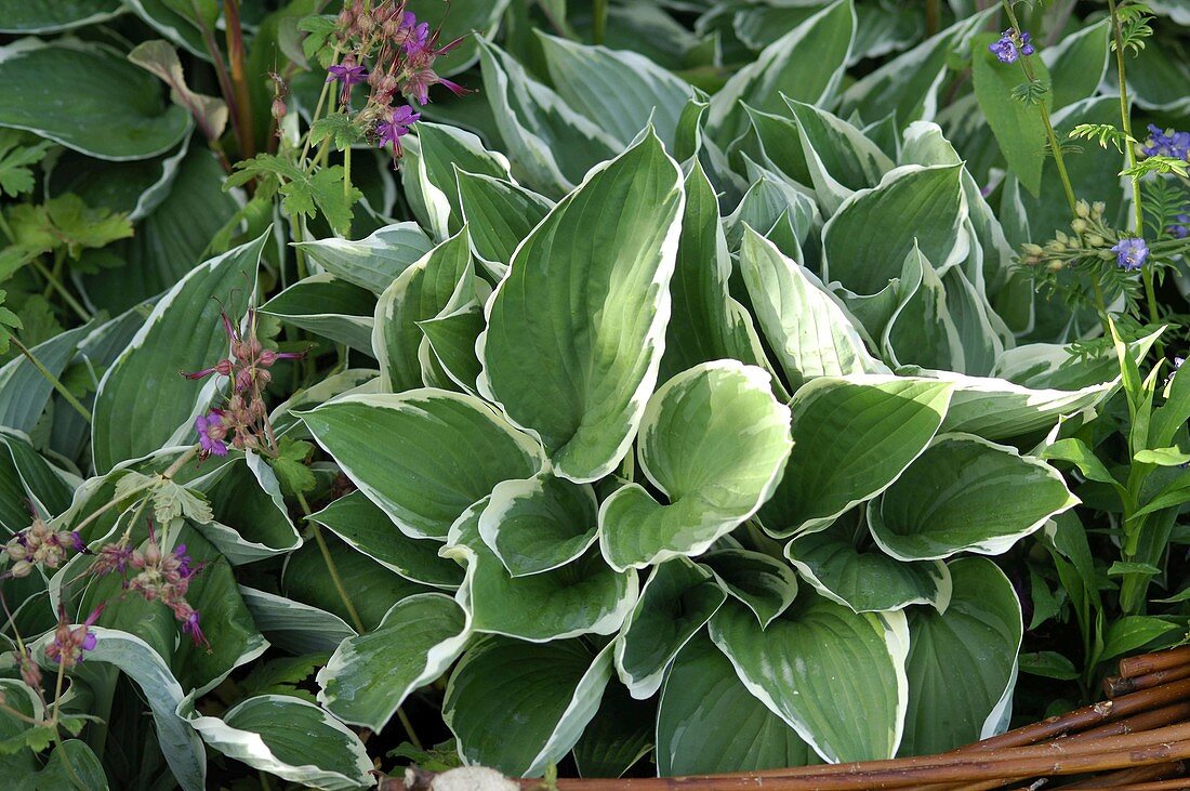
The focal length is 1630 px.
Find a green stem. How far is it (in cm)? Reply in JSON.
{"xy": [52, 380], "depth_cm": 84.6}
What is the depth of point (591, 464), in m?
0.738
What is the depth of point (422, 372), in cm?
79.3
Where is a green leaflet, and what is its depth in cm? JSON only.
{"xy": [586, 314], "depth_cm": 76.2}
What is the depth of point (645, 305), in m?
0.732
